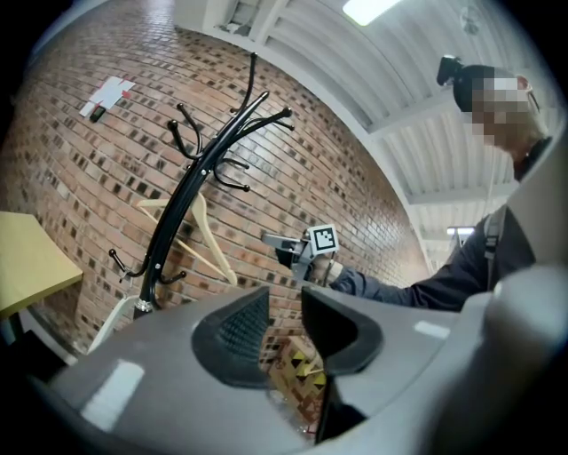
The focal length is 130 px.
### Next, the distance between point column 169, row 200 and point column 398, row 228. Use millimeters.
2138 millimetres

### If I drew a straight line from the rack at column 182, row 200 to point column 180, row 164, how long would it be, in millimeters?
348 millimetres

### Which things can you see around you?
A coat stand, a wooden hanger, a person, a handheld device with a square marker, a brick wall, a yellowish tabletop and ceiling lights.

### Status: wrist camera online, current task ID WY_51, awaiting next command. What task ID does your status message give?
WY_51

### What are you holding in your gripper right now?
Nothing; your gripper's jaws are open and empty.

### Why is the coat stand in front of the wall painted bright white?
The coat stand isn't white; it is black.

